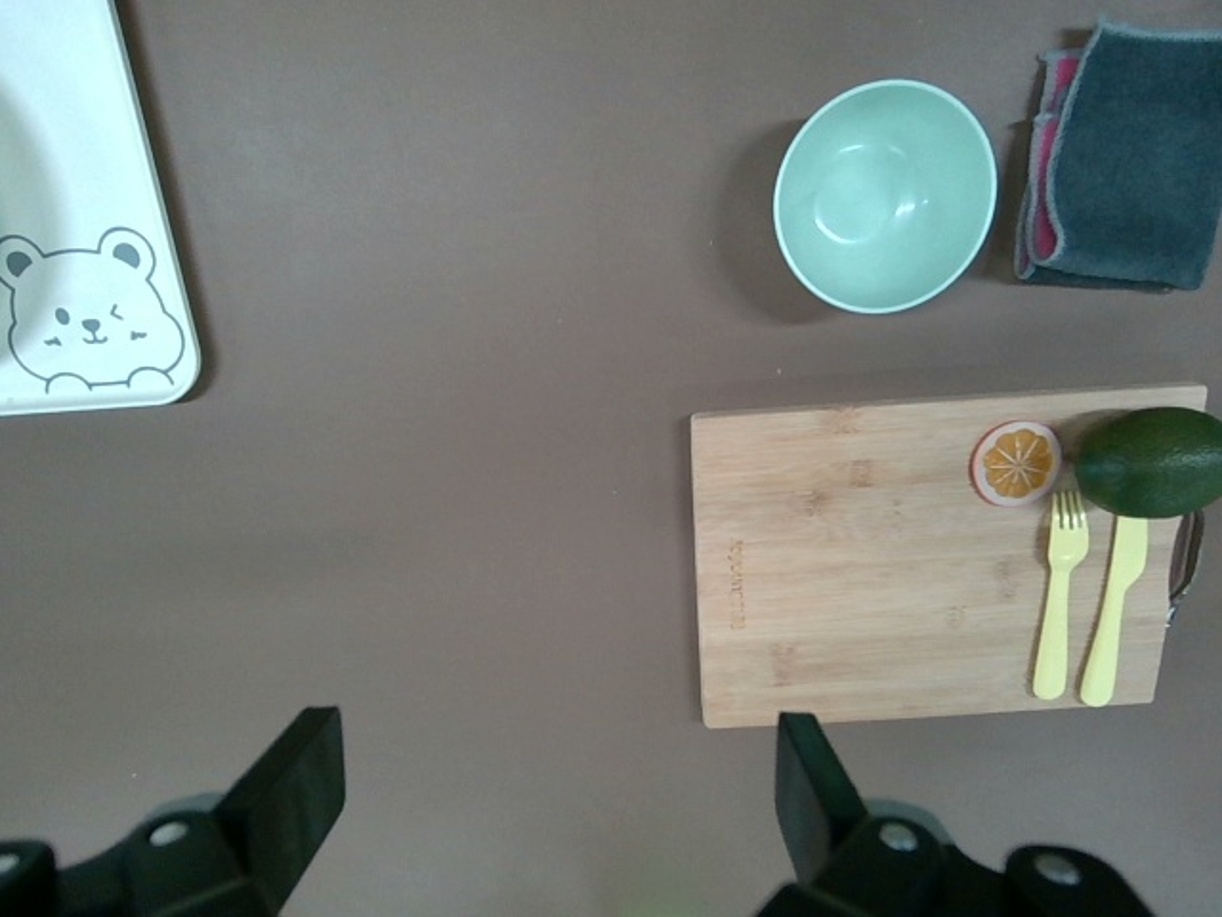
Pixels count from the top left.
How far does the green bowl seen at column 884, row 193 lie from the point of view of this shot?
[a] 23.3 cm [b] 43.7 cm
[b]

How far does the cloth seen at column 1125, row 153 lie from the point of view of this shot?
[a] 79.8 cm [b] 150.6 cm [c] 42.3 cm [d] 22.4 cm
[c]

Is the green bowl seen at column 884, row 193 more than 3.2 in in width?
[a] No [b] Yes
[b]

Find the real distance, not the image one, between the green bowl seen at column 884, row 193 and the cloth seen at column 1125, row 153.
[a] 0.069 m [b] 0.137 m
[b]

